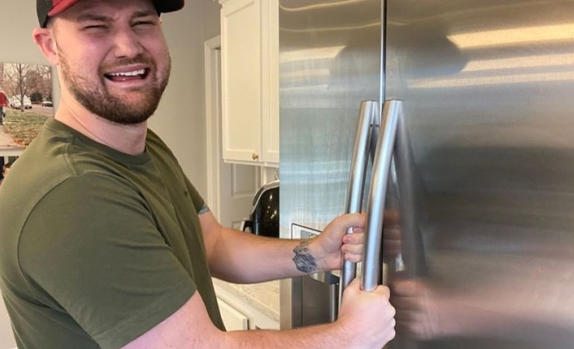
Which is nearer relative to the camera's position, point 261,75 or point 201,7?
point 261,75

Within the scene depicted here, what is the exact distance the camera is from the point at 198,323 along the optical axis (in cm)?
74

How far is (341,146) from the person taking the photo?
100 cm

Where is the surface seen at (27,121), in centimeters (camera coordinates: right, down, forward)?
(-177, -36, 325)

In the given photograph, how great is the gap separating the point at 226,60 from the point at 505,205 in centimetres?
207

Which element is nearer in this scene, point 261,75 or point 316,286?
point 316,286

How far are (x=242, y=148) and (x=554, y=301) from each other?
1.95 meters

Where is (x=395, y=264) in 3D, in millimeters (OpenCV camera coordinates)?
(186, 153, 808)

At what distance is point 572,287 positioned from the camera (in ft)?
1.88

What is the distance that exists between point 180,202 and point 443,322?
0.62 meters

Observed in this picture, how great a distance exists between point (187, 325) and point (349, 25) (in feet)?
2.10

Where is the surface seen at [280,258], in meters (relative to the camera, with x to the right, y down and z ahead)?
(-0.02, 0.21, 1.18)

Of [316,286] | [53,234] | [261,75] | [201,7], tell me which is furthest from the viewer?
[201,7]

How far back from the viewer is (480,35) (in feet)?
2.17

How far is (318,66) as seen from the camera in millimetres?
1076

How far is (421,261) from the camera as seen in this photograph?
761 millimetres

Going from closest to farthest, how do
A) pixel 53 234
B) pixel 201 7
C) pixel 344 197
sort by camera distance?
pixel 53 234 → pixel 344 197 → pixel 201 7

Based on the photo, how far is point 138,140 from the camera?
100 cm

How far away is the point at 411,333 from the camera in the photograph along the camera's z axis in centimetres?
78

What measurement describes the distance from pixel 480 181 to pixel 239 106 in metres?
1.85

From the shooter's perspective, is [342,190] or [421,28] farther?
[342,190]

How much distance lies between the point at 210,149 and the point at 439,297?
3104mm

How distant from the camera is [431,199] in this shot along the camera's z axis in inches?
29.0
